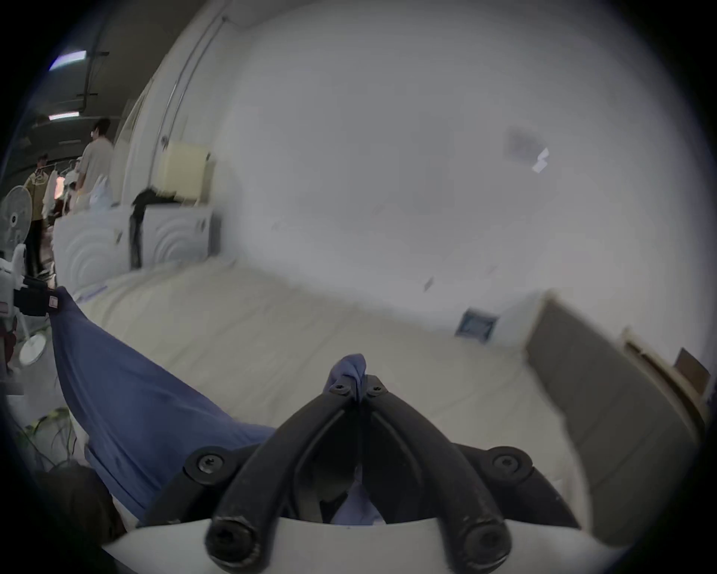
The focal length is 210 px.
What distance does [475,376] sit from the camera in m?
0.651

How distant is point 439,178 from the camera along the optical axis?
0.876m

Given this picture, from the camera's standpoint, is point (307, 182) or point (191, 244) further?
point (191, 244)

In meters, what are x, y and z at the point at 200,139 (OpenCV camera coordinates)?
(-1.602, -1.497, 1.402)

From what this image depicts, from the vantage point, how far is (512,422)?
1.364 ft

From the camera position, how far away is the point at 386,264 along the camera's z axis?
1057mm

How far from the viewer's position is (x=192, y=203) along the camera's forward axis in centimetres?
132.5

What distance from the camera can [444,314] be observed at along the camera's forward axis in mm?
1004

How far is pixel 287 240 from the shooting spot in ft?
4.057

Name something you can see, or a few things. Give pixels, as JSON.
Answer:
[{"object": "shirt", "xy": [128, 397]}]

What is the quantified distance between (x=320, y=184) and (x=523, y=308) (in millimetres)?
1258

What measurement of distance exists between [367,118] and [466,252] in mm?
878

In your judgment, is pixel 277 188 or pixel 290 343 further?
pixel 277 188

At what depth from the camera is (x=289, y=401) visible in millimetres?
435

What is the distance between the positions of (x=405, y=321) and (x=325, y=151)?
1027 mm

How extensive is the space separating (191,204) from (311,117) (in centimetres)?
119.1

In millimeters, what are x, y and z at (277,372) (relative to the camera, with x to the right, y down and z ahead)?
(-218, 228, 516)

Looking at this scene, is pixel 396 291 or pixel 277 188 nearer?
pixel 396 291
